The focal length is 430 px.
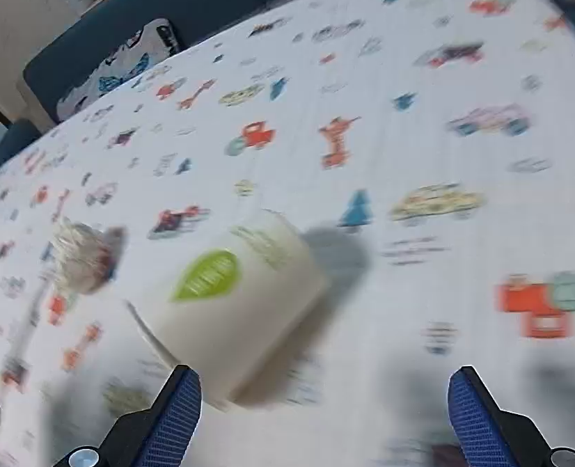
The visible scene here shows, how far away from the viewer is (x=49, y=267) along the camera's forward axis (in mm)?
406

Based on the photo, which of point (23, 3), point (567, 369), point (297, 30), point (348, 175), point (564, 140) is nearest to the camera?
point (567, 369)

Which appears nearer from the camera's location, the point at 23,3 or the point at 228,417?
the point at 228,417

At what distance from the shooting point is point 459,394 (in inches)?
3.98

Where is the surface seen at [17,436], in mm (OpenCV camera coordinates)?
(-240, 169, 287)

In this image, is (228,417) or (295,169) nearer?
(228,417)

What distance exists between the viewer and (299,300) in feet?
0.650

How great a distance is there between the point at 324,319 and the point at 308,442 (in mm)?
64

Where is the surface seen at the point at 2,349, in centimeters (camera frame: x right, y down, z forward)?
(-30.9, 11.7, 37.4)

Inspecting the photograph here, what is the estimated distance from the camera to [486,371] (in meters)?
0.164

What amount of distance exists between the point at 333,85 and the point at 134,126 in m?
0.264

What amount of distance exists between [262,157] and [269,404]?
0.606ft

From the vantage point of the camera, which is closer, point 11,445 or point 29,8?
point 11,445

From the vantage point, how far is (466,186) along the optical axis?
0.223m

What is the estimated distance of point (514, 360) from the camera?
0.160m

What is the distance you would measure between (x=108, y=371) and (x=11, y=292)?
0.841 feet

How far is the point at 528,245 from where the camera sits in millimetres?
185

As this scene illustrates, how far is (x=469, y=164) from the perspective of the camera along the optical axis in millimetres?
230

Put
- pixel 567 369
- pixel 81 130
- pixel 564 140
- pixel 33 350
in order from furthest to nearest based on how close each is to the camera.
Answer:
pixel 81 130 > pixel 33 350 > pixel 564 140 > pixel 567 369

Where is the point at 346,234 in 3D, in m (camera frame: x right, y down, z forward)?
(0.033, 0.000, 0.242)

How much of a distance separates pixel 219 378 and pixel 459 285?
0.119 m

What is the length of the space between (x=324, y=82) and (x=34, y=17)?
167.6 cm

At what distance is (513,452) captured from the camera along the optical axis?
7.0 cm
